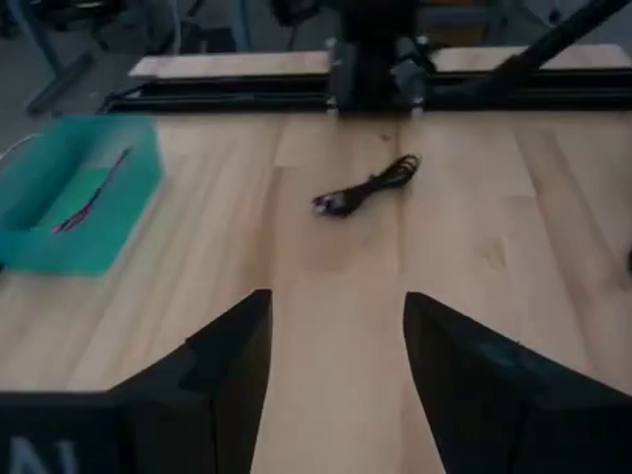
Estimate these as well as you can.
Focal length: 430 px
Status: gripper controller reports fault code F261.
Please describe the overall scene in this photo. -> The view looks across a light wooden work surface, with two dark gripper fingers in the foreground. A bundled cable lies on the surface, and an open-topped container with a thin cord-like item inside stands at the left. Dark equipment and a dimly lit area are visible in the background.
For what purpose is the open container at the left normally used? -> It is normally used for holding and storing items.
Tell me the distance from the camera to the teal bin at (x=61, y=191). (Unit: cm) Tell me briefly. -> About 48.4 cm.
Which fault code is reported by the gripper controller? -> F261
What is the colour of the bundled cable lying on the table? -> Black
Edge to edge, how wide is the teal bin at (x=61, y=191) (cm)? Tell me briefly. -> 20.6 cm, roughly.
